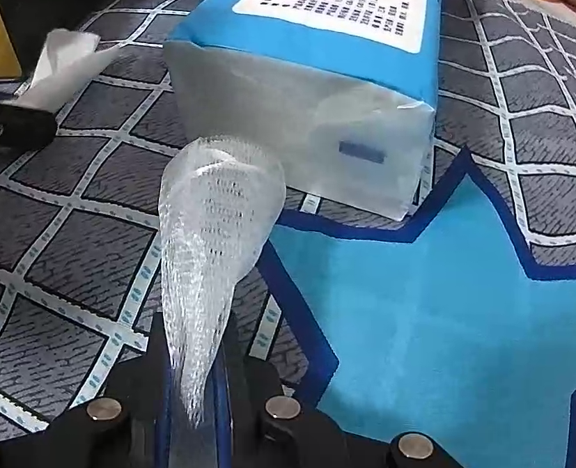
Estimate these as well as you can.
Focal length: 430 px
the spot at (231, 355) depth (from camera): 9.5 cm
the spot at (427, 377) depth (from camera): 11.7 cm
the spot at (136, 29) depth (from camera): 22.9 cm
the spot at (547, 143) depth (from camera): 17.6 cm
